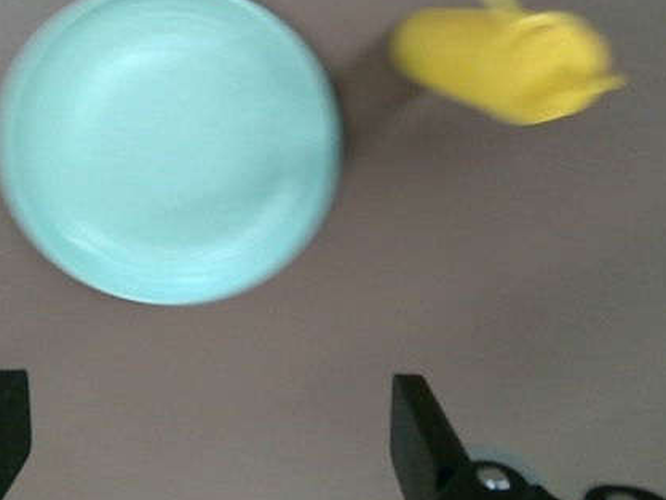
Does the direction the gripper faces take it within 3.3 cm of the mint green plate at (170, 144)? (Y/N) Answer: N.
